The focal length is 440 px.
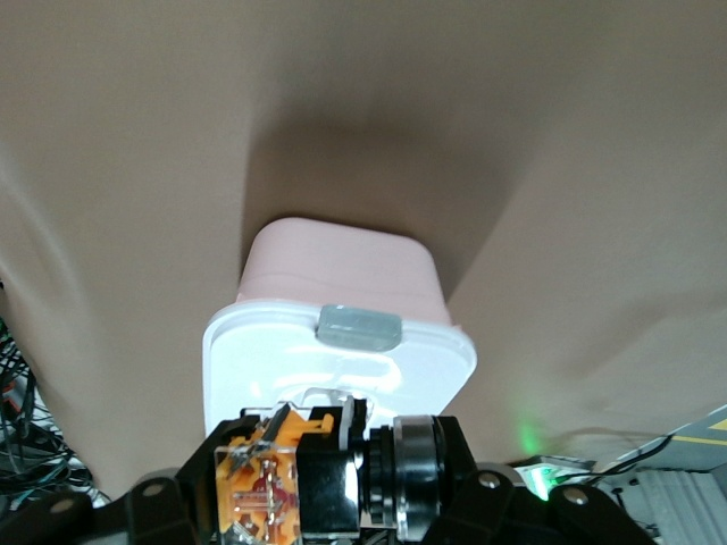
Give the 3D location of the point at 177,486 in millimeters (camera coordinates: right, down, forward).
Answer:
(-48, 54, 111)

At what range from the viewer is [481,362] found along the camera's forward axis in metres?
0.678

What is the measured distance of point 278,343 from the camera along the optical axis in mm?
349

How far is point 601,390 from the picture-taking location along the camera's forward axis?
2.473ft

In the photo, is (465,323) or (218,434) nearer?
(218,434)

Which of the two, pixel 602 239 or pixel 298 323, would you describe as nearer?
pixel 298 323

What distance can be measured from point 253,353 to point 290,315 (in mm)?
54

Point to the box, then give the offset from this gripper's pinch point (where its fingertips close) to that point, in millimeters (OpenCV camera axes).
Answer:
(340,329), offset (-9, -17, 172)

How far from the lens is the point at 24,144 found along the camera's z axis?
0.387m

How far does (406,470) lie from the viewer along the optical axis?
0.402ft

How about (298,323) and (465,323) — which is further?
(465,323)

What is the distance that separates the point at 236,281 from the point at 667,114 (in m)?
0.466

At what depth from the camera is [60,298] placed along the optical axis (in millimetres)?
549

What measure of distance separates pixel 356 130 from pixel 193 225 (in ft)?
0.669

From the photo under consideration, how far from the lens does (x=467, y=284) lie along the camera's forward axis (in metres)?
0.539

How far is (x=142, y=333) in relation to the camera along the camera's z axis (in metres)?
0.606

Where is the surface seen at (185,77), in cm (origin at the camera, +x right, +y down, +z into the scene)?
(-14.3, -15.6, 34.5)

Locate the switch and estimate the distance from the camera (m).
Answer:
(297, 466), 0.120 m

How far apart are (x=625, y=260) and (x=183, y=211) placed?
0.495m
